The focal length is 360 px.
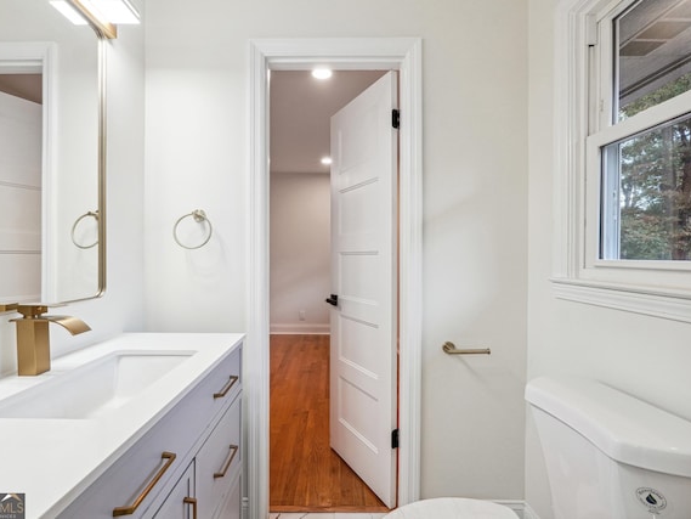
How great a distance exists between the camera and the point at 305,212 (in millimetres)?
5295

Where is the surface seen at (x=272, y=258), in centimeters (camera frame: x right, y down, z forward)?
(-107, -2, 531)

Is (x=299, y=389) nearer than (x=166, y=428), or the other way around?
(x=166, y=428)

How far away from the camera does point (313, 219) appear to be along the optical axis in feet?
17.4

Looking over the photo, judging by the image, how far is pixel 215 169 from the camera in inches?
63.2

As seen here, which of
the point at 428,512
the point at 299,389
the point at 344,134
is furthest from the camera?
the point at 299,389

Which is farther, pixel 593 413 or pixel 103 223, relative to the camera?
pixel 103 223

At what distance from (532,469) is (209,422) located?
4.56 ft

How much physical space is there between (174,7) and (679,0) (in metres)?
1.83

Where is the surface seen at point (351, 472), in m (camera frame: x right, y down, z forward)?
(0.03, 1.19, 2.03)

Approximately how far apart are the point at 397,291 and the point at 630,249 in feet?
2.88

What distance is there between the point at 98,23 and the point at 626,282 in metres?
2.01

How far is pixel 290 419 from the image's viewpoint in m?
2.65

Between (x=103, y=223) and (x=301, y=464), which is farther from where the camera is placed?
(x=301, y=464)

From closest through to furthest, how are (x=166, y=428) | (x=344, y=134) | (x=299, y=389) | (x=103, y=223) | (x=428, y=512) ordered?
(x=166, y=428) → (x=428, y=512) → (x=103, y=223) → (x=344, y=134) → (x=299, y=389)

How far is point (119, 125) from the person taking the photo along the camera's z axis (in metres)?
1.44

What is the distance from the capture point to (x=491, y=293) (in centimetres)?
164

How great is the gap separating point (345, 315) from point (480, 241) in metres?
0.84

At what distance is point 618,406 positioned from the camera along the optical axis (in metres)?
0.97

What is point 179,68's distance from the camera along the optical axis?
1.59m

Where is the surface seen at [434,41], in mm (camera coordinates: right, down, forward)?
(389, -958, 1611)

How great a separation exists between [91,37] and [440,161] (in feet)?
4.69

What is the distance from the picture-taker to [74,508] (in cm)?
52
